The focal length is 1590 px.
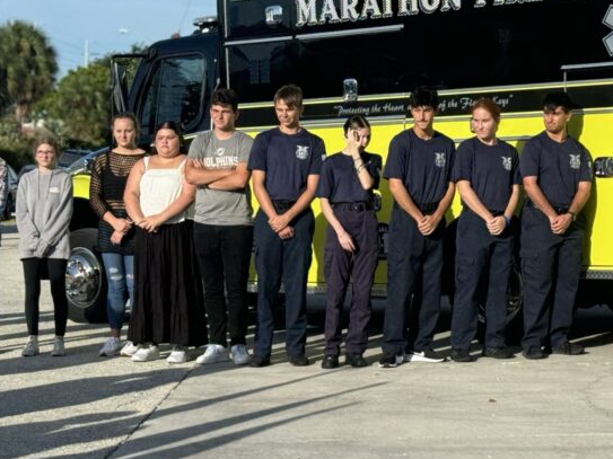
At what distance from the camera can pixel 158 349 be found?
39.4 ft

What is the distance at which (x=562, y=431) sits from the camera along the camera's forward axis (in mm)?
8408

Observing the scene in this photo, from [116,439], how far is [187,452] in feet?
1.83

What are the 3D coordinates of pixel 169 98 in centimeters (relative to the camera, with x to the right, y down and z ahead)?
(-119, -114, 1385)

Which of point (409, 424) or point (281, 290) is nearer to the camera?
point (409, 424)

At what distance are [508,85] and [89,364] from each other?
12.0 feet

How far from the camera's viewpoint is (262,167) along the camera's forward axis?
11.2 metres

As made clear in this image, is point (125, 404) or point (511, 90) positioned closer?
point (125, 404)

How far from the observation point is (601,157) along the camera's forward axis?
11.3 metres

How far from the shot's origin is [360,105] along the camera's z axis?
12316 millimetres

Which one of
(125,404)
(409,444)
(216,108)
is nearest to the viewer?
(409,444)

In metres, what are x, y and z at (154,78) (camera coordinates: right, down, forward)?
(-1.34, -1.32, 13.98)

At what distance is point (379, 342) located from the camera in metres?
12.7

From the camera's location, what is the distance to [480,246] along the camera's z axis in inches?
446

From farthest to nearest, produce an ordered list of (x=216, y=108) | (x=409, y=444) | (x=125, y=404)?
(x=216, y=108) → (x=125, y=404) → (x=409, y=444)

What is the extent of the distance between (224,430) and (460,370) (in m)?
2.72

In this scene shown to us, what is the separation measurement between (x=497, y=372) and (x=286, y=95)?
2418 millimetres

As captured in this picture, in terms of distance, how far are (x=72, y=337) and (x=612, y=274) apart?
458 centimetres

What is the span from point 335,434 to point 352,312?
283 cm

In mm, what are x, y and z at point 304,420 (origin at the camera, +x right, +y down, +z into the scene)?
(-13, 1067, 8879)

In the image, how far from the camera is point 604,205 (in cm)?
1132

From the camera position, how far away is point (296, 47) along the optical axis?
12.7 meters

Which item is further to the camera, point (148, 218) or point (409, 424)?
point (148, 218)
